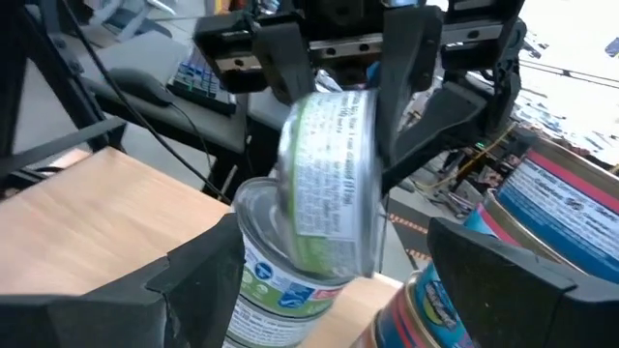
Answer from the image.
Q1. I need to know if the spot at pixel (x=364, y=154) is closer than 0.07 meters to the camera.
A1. no

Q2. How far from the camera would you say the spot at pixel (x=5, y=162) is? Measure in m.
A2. 0.187 meters

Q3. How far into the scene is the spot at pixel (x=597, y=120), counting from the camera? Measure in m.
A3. 3.448 meters

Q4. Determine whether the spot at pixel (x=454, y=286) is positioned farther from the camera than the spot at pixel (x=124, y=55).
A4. no

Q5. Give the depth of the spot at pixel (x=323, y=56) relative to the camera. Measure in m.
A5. 0.197 meters

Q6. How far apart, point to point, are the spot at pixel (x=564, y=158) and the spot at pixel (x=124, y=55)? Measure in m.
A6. 0.819 meters

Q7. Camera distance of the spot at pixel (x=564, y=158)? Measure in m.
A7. 0.155 meters

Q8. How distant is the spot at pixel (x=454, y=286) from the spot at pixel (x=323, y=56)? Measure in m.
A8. 0.155 meters

